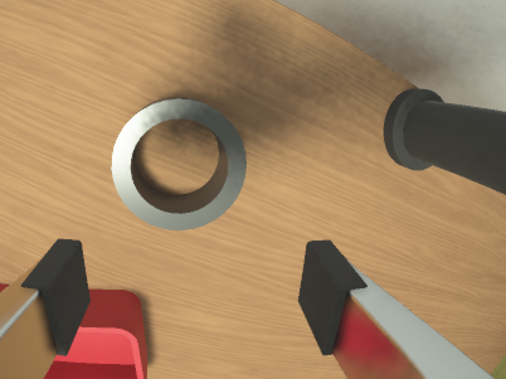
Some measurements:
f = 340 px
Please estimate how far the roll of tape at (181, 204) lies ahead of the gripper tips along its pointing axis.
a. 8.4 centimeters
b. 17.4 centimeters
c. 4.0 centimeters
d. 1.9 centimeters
b.
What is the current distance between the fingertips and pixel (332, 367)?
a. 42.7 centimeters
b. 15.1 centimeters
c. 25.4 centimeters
a.
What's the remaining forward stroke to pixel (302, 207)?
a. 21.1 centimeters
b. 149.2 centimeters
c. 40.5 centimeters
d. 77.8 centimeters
a.
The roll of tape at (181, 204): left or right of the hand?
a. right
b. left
b.
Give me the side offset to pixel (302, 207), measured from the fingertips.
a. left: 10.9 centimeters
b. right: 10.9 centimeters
b.
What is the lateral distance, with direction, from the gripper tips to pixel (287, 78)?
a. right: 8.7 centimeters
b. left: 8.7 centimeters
a.
